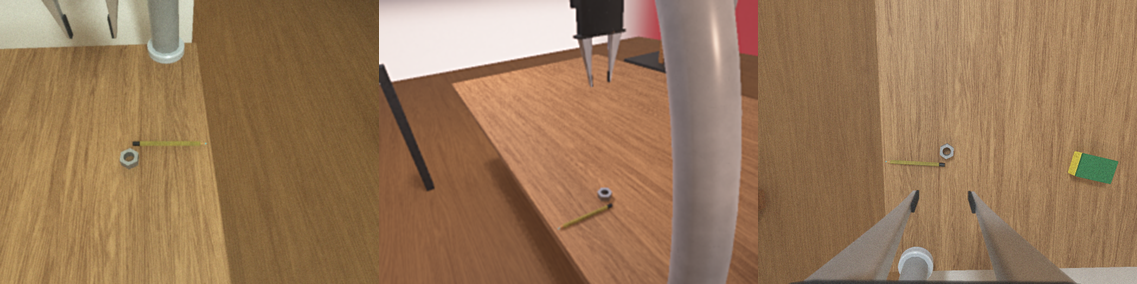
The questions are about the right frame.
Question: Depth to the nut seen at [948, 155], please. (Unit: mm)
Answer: Approx. 419mm.

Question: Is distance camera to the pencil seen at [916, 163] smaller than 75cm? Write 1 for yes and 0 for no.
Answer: 1

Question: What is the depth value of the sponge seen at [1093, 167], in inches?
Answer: Approx. 16.3in.

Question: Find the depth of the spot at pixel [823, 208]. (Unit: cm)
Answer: Approx. 115.1cm.

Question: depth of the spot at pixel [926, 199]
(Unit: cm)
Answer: Approx. 44.7cm.

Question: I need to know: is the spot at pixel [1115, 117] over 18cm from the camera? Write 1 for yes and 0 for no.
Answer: 1

